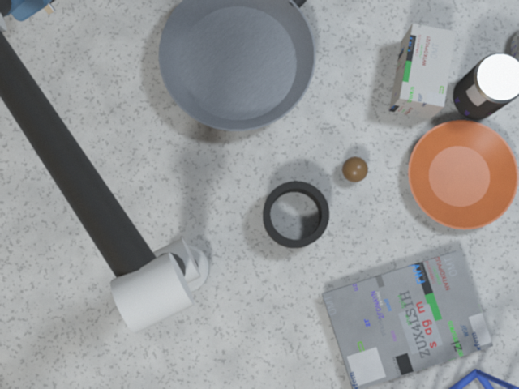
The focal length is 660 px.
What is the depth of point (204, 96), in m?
1.033
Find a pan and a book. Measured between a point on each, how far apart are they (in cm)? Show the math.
Pan: pixel (237, 60), depth ≈ 104.0 cm
Book: pixel (406, 320), depth ≈ 97.6 cm
Offset across the image ≈ 47.4 cm
Depth offset = 104.0 - 97.6 = 6.4 cm
Distance = sqrt(offset across the image^2 + depth offset^2) = sqrt(47.4^2 + 6.4^2) = 47.8 cm
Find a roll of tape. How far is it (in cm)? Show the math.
Position in the image: (303, 190)
Edges: (271, 238), (319, 190)
Size in pixels = sqrt((319 - 271)^2 + (238 - 190)^2) = 68 px
Physical size ≈ 10.0 cm
Distance = focal length * physical size / size in pixels = 660 * 10.0 / 68 = 97.1 cm
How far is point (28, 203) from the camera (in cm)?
101.5
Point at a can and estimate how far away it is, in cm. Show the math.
Position in the image: (487, 87)
Edges: (474, 65), (502, 107)
Size in pixels = sqrt((502 - 474)^2 + (107 - 65)^2) = 50 px
Physical size ≈ 7.2 cm
Distance = focal length * physical size / size in pixels = 660 * 7.2 / 50 = 95.0 cm
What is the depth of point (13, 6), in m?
0.833
